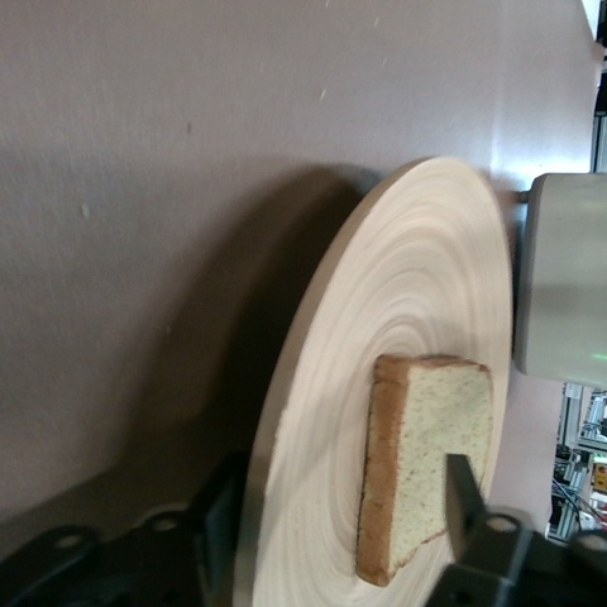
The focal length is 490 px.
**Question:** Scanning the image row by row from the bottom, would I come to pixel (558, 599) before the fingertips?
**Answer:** Yes.

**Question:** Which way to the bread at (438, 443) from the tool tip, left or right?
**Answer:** Right.

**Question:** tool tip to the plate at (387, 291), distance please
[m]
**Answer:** Roughly 0.095 m.

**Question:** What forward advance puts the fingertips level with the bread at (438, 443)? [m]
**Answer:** Roughly 0.096 m.

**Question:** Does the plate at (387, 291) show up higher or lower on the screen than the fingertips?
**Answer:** Higher.

